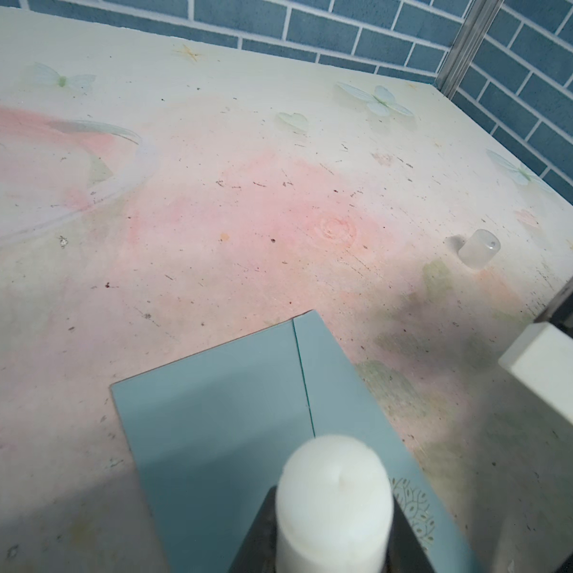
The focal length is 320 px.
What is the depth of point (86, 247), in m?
0.178
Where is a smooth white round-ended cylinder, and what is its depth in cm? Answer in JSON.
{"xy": [334, 496], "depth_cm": 6.9}
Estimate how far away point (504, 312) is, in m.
0.271
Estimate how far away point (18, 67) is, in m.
0.247
